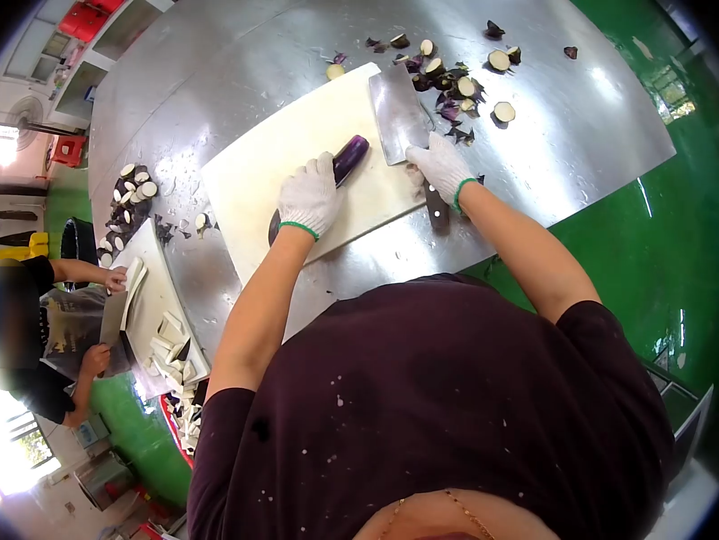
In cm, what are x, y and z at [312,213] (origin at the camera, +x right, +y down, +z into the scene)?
(-6.5, -8.0, 38.0)

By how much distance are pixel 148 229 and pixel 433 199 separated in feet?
2.28

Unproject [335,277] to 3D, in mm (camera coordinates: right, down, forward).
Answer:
(-43, 14, 493)

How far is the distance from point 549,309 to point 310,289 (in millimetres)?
390

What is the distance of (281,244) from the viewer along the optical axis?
0.35 meters

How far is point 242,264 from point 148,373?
492 millimetres

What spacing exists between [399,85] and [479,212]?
0.928 ft

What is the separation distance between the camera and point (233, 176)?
50.5cm

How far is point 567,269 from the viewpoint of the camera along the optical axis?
246 millimetres

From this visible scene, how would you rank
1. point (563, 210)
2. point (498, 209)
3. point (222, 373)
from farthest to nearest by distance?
point (563, 210) > point (498, 209) > point (222, 373)

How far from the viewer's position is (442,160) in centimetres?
35.2

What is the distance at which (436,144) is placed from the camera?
14.72 inches

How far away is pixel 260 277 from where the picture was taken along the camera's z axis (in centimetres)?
33.5

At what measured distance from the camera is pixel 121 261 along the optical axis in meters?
0.60

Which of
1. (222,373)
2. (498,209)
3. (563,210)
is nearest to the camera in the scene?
(222,373)

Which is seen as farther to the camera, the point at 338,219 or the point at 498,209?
the point at 338,219

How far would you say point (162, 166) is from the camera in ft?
1.89

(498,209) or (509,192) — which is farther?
(509,192)

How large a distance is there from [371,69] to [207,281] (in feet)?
1.85

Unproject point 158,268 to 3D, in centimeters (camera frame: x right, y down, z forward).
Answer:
(-51.7, -0.9, 57.4)

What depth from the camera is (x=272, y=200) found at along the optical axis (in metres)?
0.48

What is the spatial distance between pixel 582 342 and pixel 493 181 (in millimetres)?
353
